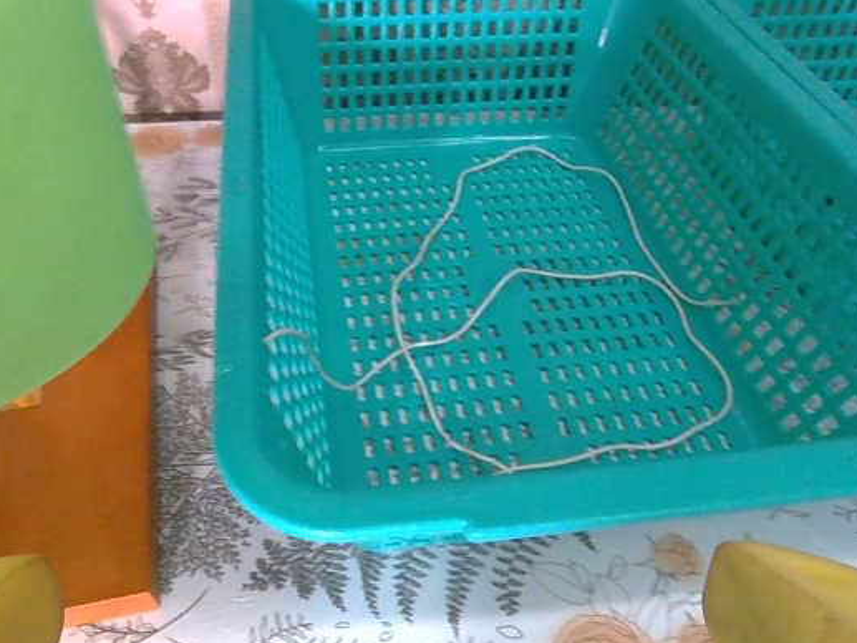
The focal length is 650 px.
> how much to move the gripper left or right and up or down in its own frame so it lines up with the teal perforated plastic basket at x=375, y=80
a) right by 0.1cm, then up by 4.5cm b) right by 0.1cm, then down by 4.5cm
a
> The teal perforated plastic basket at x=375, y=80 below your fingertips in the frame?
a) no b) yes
a
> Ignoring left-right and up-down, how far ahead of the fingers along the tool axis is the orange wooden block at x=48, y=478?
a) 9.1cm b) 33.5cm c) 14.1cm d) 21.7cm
c
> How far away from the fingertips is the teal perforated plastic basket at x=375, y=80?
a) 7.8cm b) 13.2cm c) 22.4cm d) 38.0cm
d
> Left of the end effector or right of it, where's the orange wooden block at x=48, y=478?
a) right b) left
b
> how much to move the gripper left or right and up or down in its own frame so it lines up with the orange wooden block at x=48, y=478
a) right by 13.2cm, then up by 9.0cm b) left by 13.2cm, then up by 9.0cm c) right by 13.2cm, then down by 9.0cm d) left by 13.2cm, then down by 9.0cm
d
